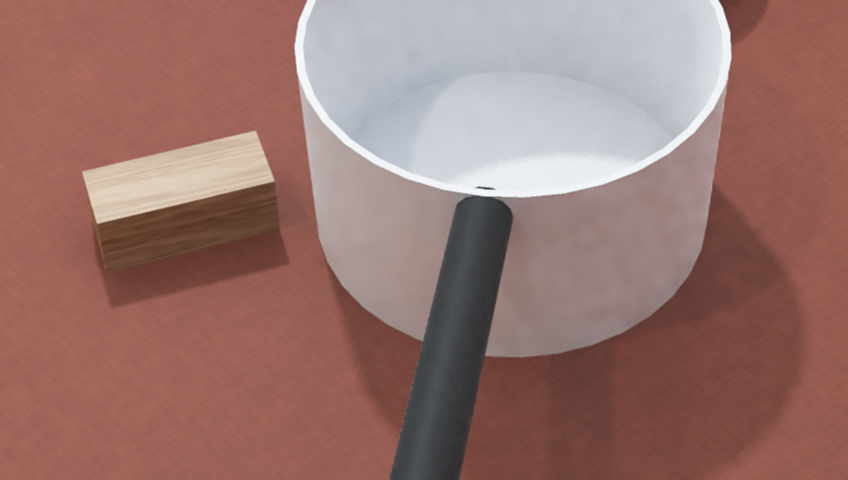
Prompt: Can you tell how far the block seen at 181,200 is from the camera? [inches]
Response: About 34 in

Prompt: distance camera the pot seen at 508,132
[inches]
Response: About 37 in

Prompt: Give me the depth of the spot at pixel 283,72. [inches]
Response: About 38 in

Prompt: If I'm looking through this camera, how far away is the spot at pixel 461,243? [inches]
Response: About 30 in

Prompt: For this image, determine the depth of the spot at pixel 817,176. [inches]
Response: About 36 in

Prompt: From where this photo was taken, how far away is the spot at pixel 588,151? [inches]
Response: About 36 in

